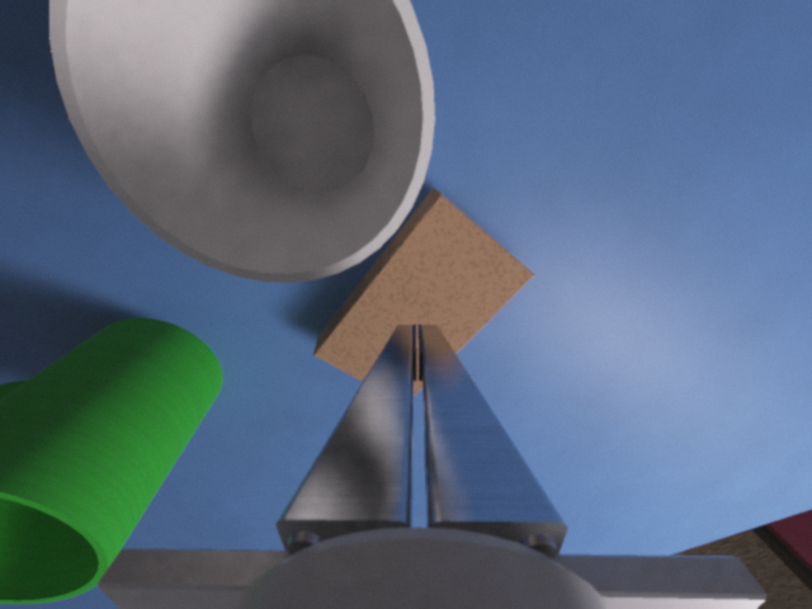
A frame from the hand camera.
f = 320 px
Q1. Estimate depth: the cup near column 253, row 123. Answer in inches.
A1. 5.7 inches.

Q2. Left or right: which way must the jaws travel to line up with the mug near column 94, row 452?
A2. Left.

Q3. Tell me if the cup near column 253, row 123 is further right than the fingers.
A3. No.

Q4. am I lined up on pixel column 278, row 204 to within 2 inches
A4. No.

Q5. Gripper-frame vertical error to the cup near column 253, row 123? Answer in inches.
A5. Up 3.1 inches.

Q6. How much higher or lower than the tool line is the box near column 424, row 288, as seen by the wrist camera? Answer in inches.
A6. Up 0.1 inches.

